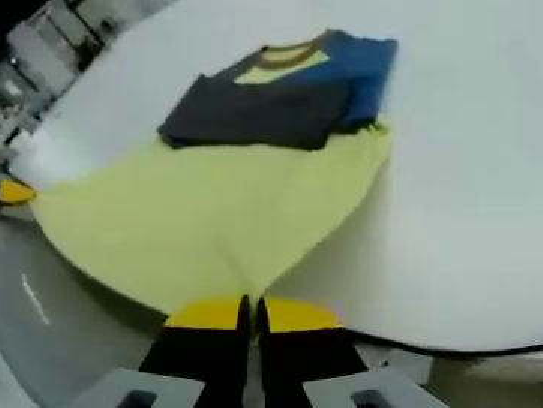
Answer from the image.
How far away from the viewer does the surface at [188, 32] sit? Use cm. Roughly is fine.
83
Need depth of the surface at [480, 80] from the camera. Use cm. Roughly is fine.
24
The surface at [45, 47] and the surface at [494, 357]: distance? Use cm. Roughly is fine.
769
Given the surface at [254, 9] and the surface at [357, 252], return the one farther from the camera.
surface at [254, 9]
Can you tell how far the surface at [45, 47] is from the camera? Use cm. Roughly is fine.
496
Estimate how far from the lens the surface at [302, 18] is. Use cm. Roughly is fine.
50
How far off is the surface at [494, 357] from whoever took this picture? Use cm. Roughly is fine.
14
